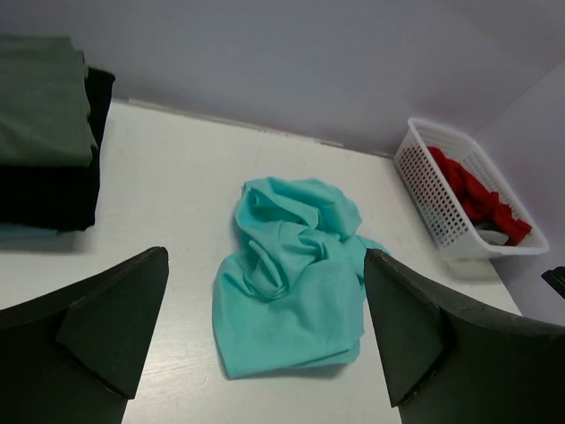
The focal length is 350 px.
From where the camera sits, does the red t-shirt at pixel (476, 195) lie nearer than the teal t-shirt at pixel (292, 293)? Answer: No.
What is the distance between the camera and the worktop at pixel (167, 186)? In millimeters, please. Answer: ~507mm.
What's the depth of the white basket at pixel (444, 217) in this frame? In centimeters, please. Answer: ~70.0cm.
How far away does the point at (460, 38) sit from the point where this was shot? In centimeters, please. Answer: ~66.1cm.
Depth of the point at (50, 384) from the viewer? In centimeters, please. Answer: ~7.4cm.
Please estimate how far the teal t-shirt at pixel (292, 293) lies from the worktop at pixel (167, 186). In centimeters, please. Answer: ~23.7cm.
